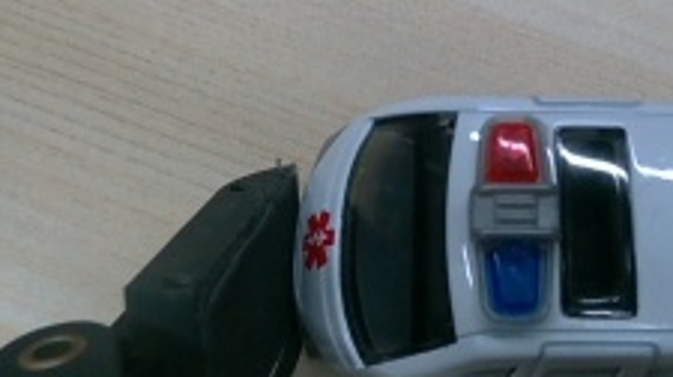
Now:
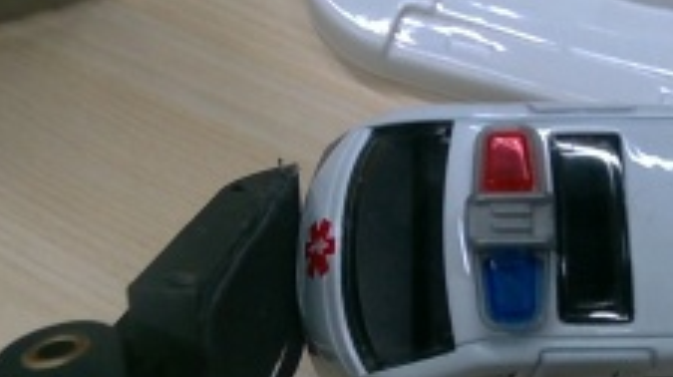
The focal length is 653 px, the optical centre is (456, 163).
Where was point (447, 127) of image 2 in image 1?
on the gripper
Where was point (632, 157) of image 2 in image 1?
moved
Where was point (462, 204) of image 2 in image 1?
moved
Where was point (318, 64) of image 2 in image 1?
out of view
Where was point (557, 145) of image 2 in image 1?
moved
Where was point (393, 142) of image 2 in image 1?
on the gripper
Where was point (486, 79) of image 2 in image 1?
out of view
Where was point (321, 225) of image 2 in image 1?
on the gripper
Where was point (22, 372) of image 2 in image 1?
on the gripper
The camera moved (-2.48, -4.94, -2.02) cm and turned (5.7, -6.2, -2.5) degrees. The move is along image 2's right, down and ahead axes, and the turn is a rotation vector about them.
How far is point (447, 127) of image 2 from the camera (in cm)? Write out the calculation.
In image 1: it moves with the camera, so can't triangulate
Estimated depth ≈ 8.3 cm
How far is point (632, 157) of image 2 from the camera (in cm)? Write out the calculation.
In image 1: it moved, so can't triangulate
Estimated depth ≈ 7.9 cm
